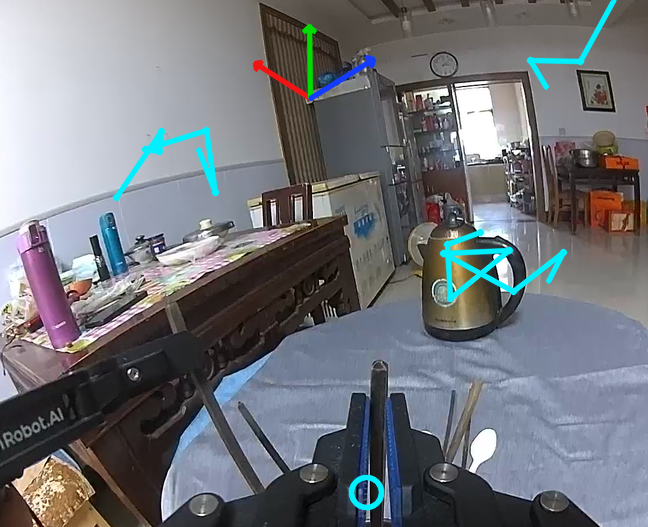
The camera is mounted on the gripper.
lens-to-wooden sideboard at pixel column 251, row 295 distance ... 0.8 meters.
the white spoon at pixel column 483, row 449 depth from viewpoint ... 0.4 meters.
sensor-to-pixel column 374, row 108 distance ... 2.9 meters.
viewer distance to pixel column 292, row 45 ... 2.9 meters.
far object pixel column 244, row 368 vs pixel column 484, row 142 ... Pixel column 484, row 142.
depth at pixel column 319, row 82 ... 2.9 meters.
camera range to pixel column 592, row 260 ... 2.4 meters.
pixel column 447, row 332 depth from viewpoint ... 0.6 meters.
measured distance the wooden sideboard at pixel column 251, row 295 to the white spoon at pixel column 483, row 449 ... 0.6 meters.
